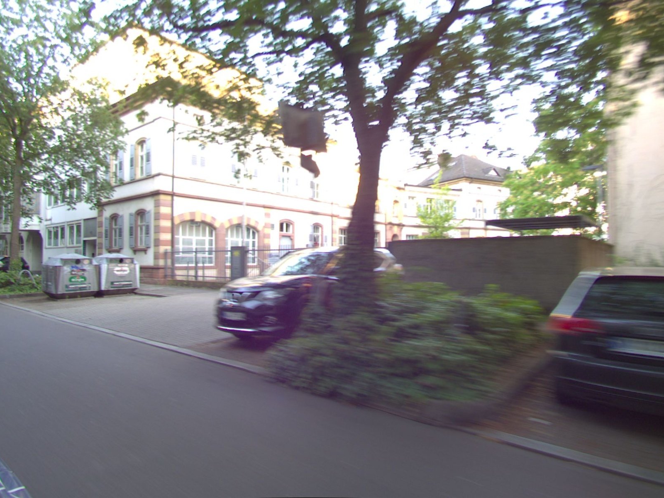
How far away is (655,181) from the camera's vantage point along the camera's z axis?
15.1m

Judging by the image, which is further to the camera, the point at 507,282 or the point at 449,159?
the point at 449,159

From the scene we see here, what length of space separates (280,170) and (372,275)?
21.7m

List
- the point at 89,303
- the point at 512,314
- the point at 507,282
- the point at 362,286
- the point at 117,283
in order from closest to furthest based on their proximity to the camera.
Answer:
the point at 362,286
the point at 512,314
the point at 507,282
the point at 89,303
the point at 117,283

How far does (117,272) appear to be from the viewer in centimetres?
1556

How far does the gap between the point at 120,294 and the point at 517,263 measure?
13966mm

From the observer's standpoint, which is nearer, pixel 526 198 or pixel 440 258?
pixel 440 258

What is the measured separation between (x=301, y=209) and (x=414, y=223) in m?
16.2

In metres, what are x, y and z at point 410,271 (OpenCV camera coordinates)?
(0.91, 0.25, 4.91)

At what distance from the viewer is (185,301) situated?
1339cm

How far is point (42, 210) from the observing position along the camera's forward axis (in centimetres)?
3031

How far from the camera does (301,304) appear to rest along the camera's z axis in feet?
21.0

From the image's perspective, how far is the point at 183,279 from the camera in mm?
20707

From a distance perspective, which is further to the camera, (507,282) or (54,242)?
(54,242)

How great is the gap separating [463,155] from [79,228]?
27.9 metres

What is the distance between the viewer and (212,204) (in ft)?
72.7

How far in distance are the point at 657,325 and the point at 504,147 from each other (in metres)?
6.92

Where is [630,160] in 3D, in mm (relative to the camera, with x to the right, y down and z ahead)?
(10795, -3112, 15572)

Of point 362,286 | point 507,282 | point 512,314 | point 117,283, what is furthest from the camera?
point 117,283

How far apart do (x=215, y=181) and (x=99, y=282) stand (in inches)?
352

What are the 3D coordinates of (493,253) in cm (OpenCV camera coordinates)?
(391, 10, 1029)

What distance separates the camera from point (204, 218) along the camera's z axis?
21.7m

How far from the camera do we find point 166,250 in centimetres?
1985
